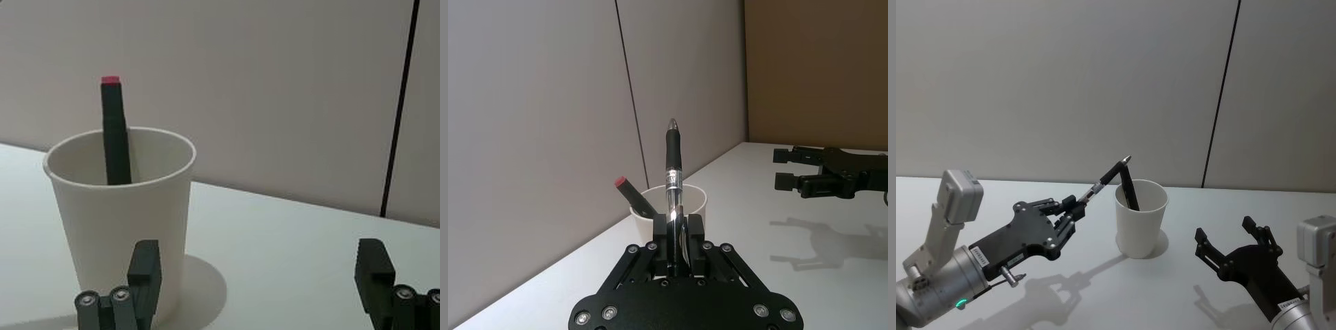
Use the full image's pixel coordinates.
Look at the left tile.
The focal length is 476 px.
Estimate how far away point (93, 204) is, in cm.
24.5
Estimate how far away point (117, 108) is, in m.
0.305
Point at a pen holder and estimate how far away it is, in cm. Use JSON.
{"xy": [122, 213], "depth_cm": 24.8}
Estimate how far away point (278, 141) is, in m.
0.455
